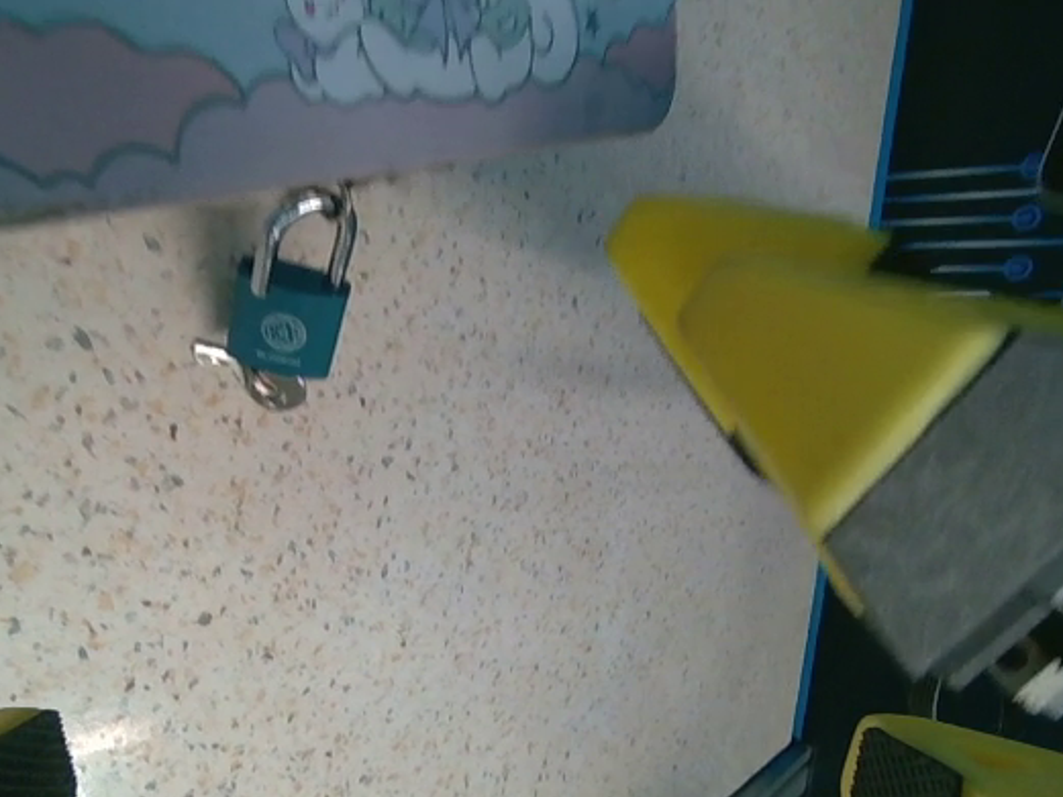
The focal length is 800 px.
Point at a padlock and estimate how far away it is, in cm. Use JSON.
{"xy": [288, 308], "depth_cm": 17.5}
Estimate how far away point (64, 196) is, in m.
0.087
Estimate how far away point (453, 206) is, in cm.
24.4
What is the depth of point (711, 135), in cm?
37.2
